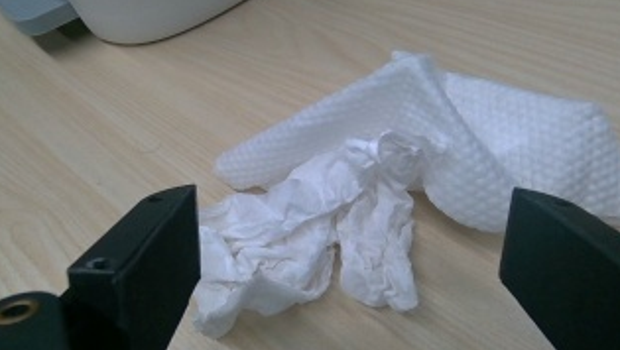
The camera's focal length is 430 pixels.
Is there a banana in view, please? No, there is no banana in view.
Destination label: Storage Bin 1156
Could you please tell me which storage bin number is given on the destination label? Bin 1156
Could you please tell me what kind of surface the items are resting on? They are resting on a light surface with a wood-grain look.
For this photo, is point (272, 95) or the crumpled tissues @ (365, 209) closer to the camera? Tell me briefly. Closer: the crumpled tissues @ (365, 209)
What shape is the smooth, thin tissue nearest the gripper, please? Irregular and crumpled
